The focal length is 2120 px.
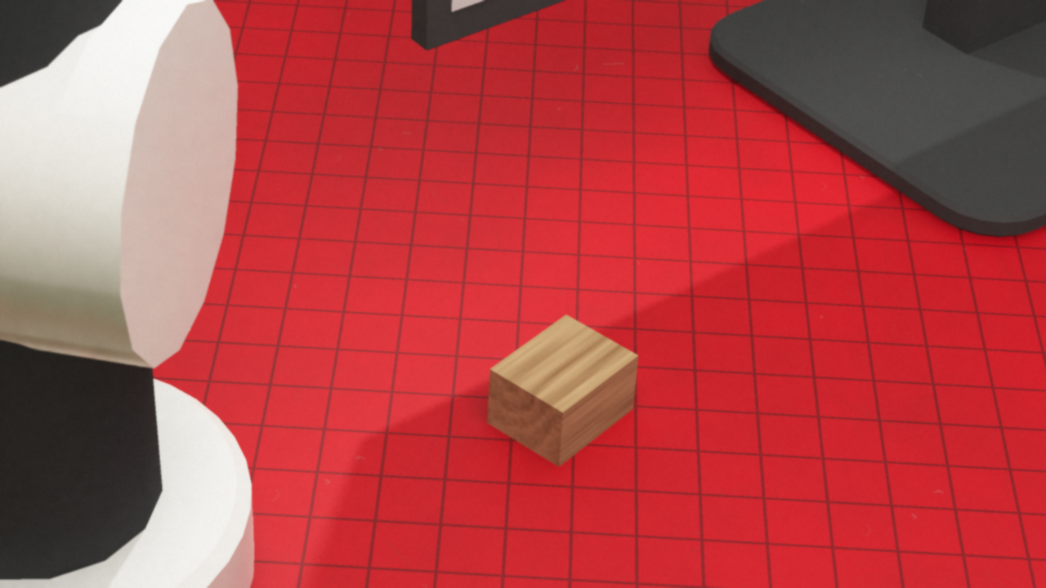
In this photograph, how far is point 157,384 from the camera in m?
0.640

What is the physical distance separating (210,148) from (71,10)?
2.67 inches

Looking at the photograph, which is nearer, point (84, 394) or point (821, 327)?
point (84, 394)

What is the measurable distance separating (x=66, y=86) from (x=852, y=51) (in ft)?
1.454

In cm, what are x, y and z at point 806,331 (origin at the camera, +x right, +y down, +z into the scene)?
(9.7, 1.3, 72.9)

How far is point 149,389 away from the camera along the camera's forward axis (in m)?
0.575

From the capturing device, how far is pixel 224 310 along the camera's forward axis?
28.50 inches

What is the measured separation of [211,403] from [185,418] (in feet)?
0.190

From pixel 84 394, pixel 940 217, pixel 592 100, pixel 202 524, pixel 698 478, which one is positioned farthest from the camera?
pixel 592 100

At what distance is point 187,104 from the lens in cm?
51.7

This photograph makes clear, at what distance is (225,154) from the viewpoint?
1.833 feet

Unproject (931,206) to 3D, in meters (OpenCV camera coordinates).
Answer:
(0.151, -0.032, 0.783)

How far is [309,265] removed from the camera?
74.6 centimetres

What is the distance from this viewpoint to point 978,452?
68.5 cm

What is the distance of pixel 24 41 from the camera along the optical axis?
1.580ft

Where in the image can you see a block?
[561, 389]

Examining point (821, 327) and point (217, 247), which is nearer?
point (217, 247)

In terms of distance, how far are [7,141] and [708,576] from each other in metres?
0.260
